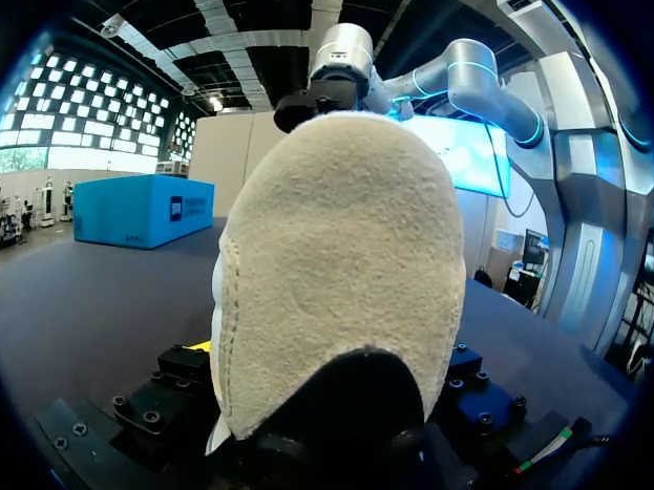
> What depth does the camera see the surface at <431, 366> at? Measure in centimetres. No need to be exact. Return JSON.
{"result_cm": 5}
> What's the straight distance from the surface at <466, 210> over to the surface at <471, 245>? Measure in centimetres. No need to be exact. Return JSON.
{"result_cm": 42}
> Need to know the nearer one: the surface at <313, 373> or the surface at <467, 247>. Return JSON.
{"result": "surface at <313, 373>"}
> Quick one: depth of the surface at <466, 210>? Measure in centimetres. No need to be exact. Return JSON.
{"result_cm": 220}
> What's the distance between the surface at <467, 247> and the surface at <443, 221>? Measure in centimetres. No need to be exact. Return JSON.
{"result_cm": 281}
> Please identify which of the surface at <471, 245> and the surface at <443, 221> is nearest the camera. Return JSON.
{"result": "surface at <443, 221>"}
